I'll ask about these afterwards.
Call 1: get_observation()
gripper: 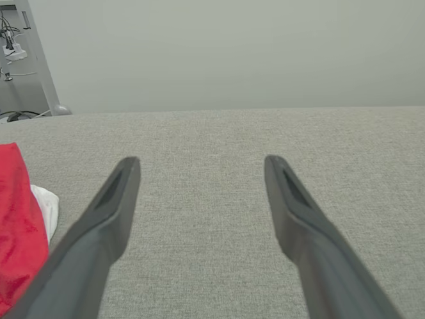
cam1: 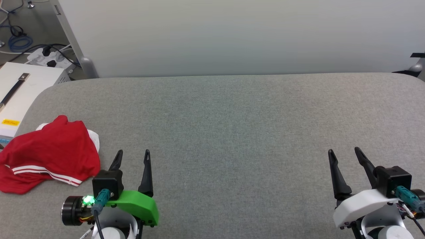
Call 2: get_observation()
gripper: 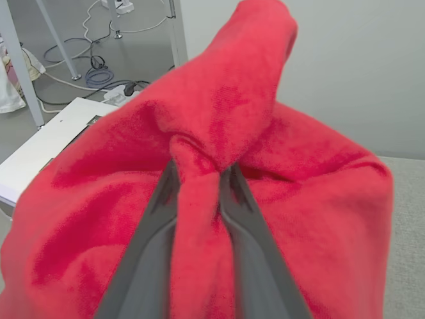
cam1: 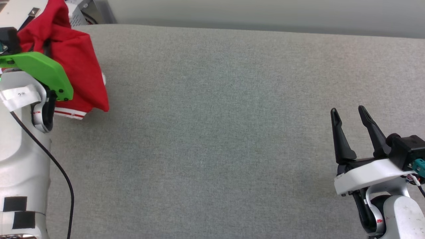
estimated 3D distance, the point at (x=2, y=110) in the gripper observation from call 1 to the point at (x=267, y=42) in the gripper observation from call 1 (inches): 44.1
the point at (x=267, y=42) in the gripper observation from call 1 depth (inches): 24.2
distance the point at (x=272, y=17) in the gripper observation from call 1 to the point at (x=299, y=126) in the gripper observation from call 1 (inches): 11.2
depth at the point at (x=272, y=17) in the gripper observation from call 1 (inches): 23.1
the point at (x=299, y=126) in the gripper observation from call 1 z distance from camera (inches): 16.2
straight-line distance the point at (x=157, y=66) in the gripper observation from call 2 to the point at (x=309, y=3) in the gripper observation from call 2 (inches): 34.5
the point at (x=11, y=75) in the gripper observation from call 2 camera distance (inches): 40.6
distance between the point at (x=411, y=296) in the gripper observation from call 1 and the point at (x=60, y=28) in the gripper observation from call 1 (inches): 26.8
